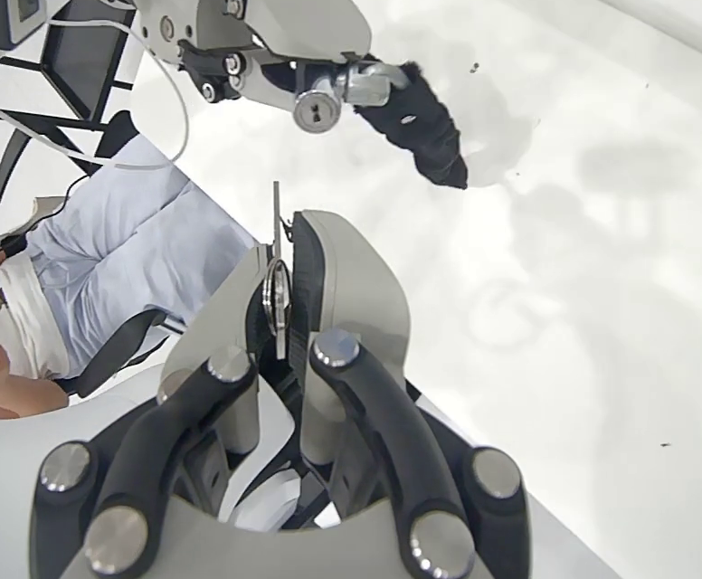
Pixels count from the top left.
How far is the spot at pixel 505,367 from where the picture was taken? [centimetres] 43.8 cm
Has the spot at pixel 648,163 got more than 70 cm of space between it and the camera? No
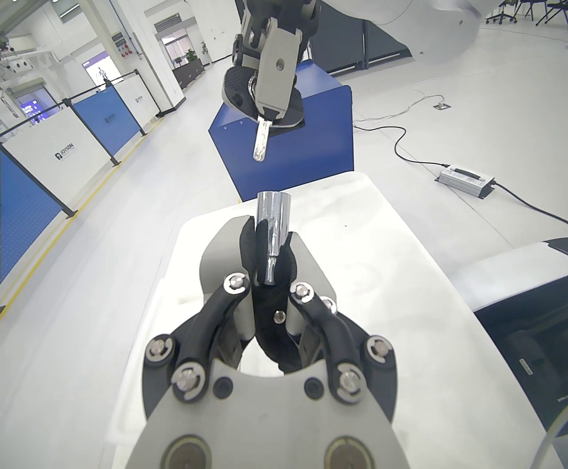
How far is the spot at pixel 181,128 from where the picture was taken? [centimetres] 407.1 cm
Has the spot at pixel 307,28 got more than 20 cm of space between it and the camera? No
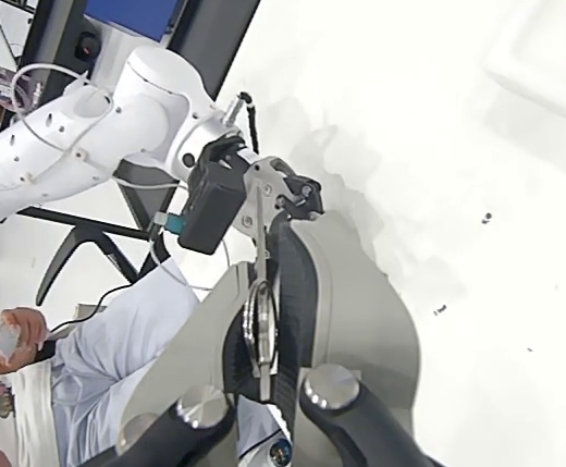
How far is the spot at pixel 189,224 from where the picture was taken? [centimetres] 40.1 cm
Has the spot at pixel 416,42 got more than 20 cm of space between it and the camera? Yes
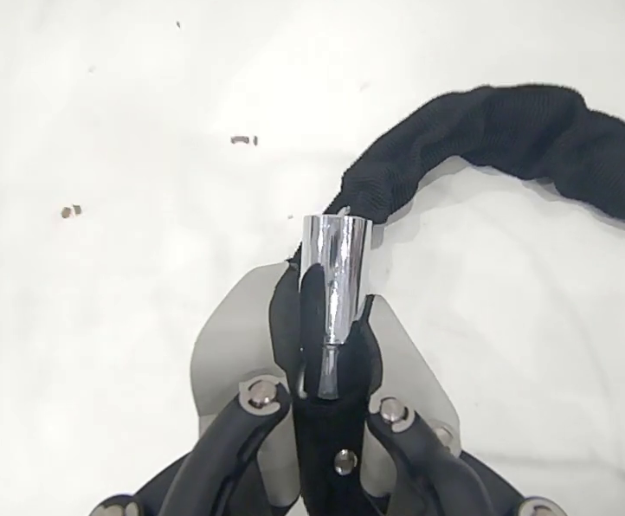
How far is the spot at pixel 152,253 from where the picture was taken? [centimetres] 17.2 cm
Has the spot at pixel 280,403 got more than 4.1 cm of space between it and the camera? Yes
